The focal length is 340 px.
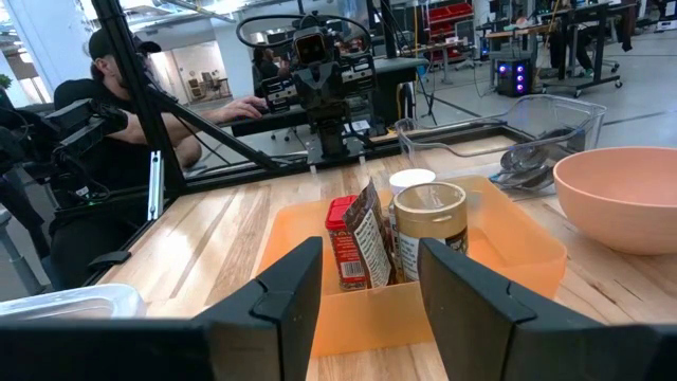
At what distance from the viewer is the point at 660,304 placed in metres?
0.284

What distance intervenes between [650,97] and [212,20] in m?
5.202

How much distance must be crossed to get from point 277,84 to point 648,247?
1.669 ft

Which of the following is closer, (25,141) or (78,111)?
(25,141)

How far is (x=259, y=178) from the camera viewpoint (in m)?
0.771

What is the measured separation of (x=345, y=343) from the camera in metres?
0.286

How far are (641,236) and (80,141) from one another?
3.251ft

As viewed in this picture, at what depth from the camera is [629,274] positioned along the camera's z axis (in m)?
0.320

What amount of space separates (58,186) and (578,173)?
94.7 cm

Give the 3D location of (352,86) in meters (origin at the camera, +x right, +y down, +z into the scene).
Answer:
(0.023, -0.171, 0.561)

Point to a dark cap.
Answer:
[103, 43]

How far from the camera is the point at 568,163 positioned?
0.395m

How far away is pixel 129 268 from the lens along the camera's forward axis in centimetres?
50.5

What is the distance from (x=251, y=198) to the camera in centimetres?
68.0

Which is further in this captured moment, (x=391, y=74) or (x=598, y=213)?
(x=391, y=74)

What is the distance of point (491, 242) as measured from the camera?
39.4cm

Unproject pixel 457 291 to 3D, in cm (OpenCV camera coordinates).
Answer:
(2.7, 2.3, 7.8)

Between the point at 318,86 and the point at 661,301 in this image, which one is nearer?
the point at 661,301
